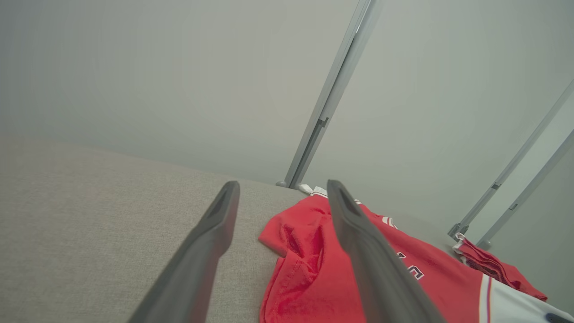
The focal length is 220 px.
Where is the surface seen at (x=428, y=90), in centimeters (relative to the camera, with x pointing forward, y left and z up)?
(76.0, -49.4, 29.0)

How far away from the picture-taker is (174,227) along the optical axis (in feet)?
0.873

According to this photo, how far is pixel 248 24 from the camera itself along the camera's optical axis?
0.545 m

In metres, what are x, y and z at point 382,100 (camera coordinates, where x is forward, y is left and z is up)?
(0.742, -0.322, 0.244)

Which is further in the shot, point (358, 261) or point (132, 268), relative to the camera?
point (132, 268)

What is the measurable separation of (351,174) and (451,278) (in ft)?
1.871

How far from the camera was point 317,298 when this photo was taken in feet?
0.708

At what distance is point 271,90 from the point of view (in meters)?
0.639

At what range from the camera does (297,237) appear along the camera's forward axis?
0.279 m

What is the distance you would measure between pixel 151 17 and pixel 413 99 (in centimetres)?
80.9

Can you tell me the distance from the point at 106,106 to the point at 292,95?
0.496 metres

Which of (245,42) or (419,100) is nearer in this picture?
(245,42)

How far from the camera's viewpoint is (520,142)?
995 millimetres

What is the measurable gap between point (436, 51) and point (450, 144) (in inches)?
15.41

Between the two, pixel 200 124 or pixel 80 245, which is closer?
pixel 80 245

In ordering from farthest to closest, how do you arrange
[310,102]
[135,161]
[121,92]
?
[310,102]
[121,92]
[135,161]

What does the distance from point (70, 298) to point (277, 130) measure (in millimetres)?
602

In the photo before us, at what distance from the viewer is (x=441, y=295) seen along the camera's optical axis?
29.0 centimetres

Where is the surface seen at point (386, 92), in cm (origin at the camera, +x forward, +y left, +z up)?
(73.1, -33.3, 27.0)

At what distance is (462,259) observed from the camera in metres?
0.464

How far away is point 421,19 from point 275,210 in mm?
728

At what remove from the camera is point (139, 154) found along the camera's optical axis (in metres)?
0.632

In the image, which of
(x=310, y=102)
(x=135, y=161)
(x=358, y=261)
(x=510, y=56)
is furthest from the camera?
(x=510, y=56)
